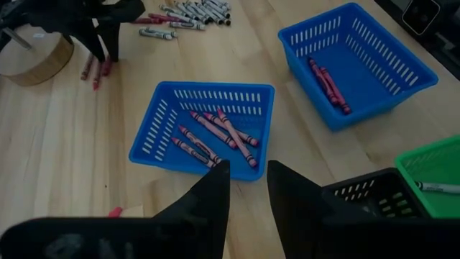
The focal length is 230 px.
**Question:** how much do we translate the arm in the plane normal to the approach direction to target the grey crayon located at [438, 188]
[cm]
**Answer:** 20 centimeters right; 8 centimeters down.

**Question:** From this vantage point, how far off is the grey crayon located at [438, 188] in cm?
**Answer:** 23 centimeters.

